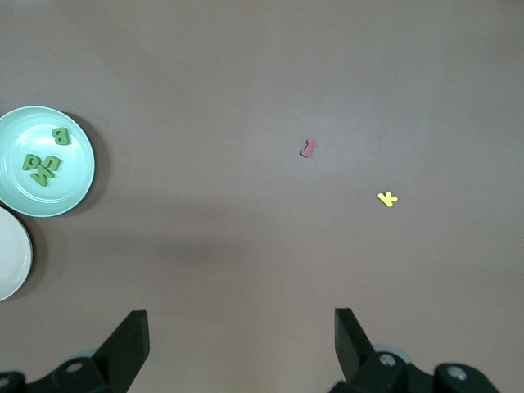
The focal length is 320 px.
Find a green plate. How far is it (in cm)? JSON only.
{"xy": [41, 186], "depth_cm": 58.5}
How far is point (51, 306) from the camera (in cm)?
61.5
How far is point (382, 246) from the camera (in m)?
0.607
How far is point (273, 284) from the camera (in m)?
0.613
